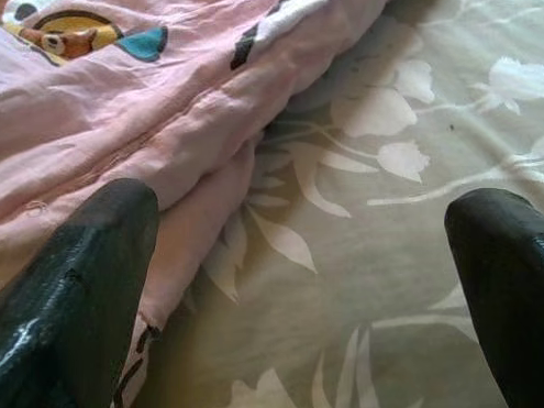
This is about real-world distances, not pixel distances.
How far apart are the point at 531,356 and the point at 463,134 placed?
0.225 m

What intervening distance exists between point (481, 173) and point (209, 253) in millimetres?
166

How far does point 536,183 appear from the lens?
0.253m

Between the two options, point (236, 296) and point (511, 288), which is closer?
point (511, 288)

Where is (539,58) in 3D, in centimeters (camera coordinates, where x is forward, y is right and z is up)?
(29.5, 18.3, 10.0)

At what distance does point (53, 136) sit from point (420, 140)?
207 mm

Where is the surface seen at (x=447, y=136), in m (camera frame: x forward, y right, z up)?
(0.272, 0.109, 0.042)

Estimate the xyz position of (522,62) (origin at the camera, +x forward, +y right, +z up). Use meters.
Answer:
(0.295, 0.172, 0.097)

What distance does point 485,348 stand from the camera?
3.41 inches

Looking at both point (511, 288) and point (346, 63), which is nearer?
point (511, 288)

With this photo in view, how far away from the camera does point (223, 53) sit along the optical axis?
8.65 inches

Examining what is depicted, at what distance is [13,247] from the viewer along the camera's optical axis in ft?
0.579

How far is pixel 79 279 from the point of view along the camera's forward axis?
6.4 centimetres

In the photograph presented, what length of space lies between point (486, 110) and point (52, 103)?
25.4 cm

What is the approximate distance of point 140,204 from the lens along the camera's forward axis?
0.092 meters

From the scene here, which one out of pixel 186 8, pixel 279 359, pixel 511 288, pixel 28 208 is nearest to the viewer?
pixel 511 288

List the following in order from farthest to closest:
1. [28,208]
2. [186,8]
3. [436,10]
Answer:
[436,10] → [186,8] → [28,208]

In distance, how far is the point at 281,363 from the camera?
23.0 centimetres

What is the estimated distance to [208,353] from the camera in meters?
0.232

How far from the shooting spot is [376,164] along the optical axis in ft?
0.871

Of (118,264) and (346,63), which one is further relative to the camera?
(346,63)

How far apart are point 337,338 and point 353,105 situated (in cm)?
14.8

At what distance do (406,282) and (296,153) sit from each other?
0.329ft
